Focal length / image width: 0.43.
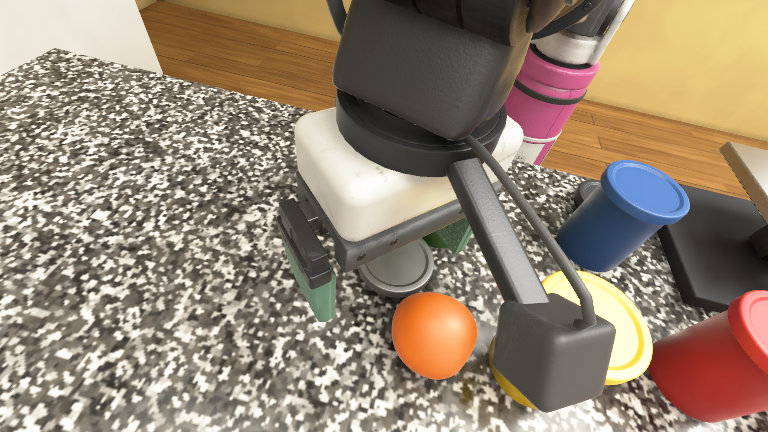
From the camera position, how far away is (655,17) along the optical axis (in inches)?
79.62

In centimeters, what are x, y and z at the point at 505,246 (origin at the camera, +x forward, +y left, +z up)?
(11.0, -3.9, -1.0)

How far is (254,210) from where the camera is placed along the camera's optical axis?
319 millimetres

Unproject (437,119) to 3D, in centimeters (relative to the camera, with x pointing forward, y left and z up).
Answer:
(11.2, -1.7, 3.1)

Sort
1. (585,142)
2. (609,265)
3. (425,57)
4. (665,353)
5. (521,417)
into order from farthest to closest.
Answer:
(585,142), (609,265), (665,353), (521,417), (425,57)

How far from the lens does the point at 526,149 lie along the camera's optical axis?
3.608ft

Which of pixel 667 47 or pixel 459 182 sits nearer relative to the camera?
pixel 459 182

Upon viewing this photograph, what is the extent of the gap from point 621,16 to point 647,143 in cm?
175.6

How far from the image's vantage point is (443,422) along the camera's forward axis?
22.8cm

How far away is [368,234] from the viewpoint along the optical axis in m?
0.142

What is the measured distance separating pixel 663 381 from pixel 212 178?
0.413 meters

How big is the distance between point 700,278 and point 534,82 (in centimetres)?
79.1

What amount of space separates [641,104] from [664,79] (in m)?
0.191

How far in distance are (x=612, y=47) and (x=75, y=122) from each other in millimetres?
2714

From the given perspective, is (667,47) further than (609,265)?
Yes

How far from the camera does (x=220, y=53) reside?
2248 mm

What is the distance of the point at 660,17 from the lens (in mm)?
2017

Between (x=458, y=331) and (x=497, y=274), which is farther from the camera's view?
(x=458, y=331)

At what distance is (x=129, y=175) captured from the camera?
0.327 meters

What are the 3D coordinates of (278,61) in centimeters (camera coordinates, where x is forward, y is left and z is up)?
(227.3, 69.3, 101.5)

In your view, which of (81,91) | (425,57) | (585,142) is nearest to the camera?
(425,57)

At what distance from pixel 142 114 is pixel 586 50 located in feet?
3.260

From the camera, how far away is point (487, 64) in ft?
0.335
